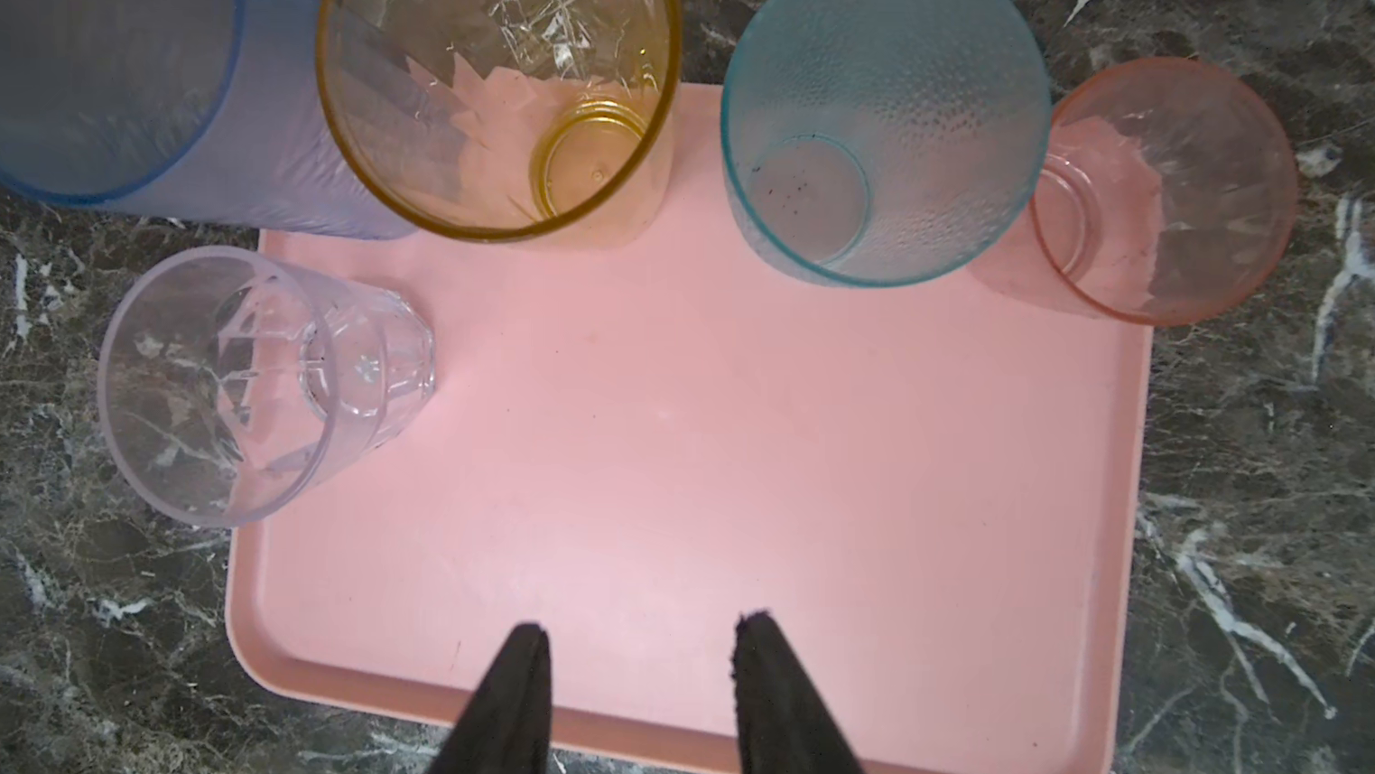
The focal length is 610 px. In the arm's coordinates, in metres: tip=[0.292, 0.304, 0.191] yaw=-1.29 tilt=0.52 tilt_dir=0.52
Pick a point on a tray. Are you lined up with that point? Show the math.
Tray: at (718, 472)
Going straight down, the gripper lands at: (693, 442)
Offset right in the picture ~ 0.011 m
Offset up in the picture ~ -0.013 m
Picture right, in the arm's axes = (cos(yaw), sin(yaw)) = (cos(-1.29), sin(-1.29)) = (0.277, -0.961)
Picture up, in the arm's axes = (-sin(yaw), cos(yaw)) = (0.961, 0.277)
Move = offset right * picture right + offset up * picture up = 0.011 * (0.277, -0.961) + (-0.013) * (0.961, 0.277) = (-0.009, -0.014) m
New position = tip + move = (0.292, 0.304) + (-0.009, -0.014) = (0.283, 0.290) m
Length of the move = sqrt((-0.009)**2 + (-0.014)**2) = 0.017 m
Lined up (within 0.02 m)? 0.017 < 0.02, so yes
